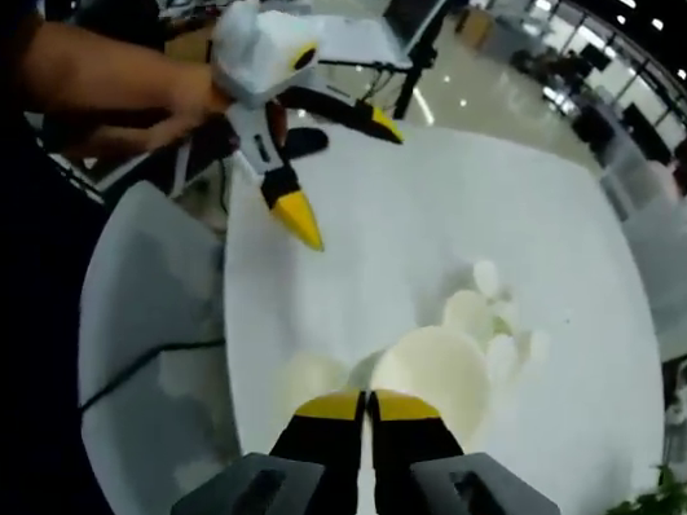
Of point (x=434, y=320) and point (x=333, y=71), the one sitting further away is point (x=333, y=71).
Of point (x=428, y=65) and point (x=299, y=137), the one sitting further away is point (x=428, y=65).
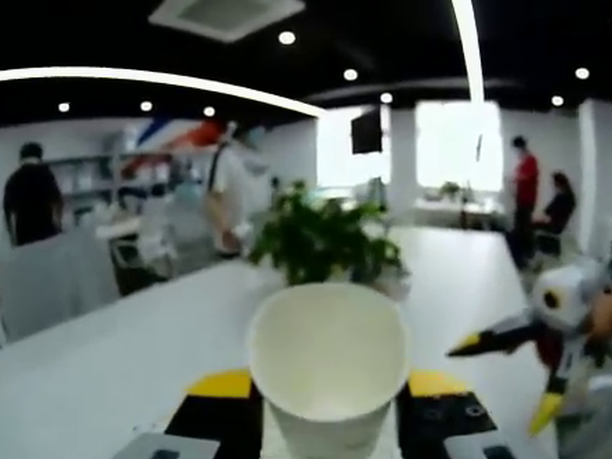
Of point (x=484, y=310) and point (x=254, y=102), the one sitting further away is point (x=254, y=102).
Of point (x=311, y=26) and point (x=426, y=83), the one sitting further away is point (x=426, y=83).
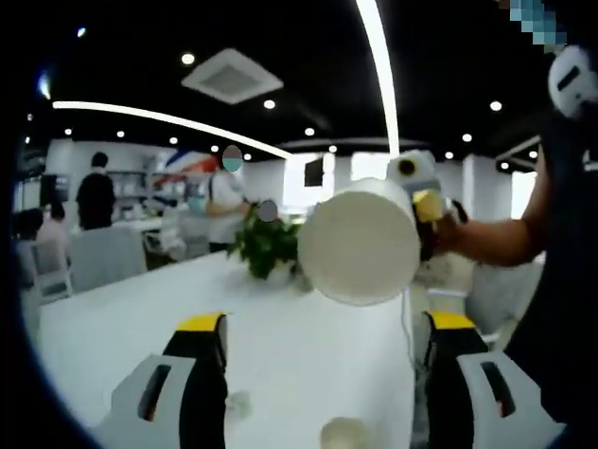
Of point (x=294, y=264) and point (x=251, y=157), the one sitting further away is point (x=251, y=157).
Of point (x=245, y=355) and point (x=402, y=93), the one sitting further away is point (x=402, y=93).
